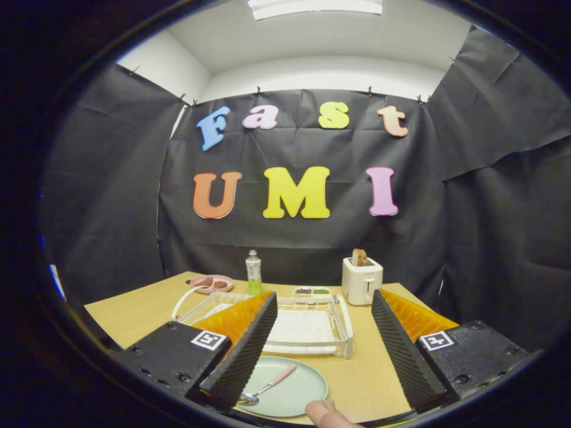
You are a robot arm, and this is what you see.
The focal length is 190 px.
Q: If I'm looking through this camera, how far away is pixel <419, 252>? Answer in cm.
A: Around 83.2 centimeters
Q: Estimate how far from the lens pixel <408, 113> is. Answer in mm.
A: Around 924 millimeters
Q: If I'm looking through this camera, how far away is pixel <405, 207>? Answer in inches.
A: Around 35.1 inches
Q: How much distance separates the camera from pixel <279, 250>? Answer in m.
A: Around 0.960 meters
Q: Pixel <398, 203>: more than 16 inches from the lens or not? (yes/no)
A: Yes
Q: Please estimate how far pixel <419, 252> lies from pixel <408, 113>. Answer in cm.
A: Around 106.6 centimeters
